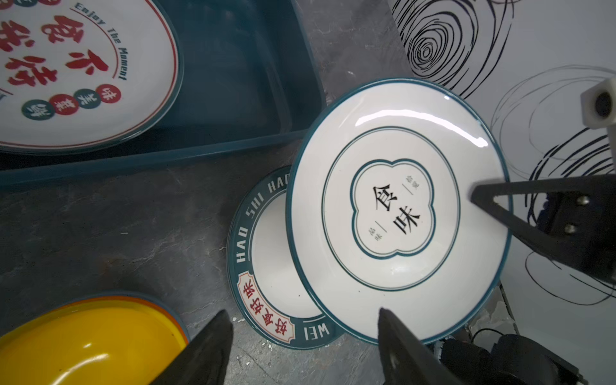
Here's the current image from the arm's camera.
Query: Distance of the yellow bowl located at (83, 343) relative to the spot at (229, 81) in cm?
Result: 27.0cm
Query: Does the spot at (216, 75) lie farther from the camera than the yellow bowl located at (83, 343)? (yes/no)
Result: yes
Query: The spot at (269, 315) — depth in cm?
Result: 22.9cm
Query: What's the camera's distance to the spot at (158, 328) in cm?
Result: 14.7cm
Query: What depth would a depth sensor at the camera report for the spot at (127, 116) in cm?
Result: 19.9cm
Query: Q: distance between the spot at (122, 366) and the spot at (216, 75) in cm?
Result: 28.1cm
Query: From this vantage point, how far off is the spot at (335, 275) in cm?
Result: 16.9cm
